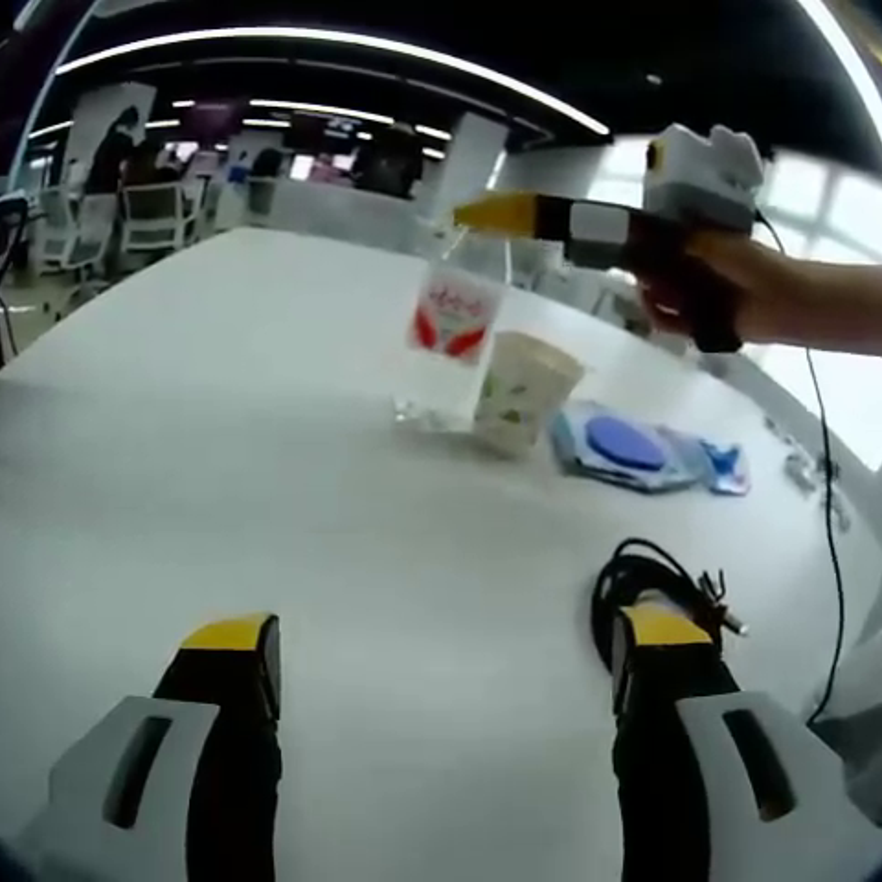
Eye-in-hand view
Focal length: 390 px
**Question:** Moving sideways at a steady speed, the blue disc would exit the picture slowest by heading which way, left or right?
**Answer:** left

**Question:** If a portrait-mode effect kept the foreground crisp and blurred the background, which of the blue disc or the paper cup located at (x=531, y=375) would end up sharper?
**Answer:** the paper cup

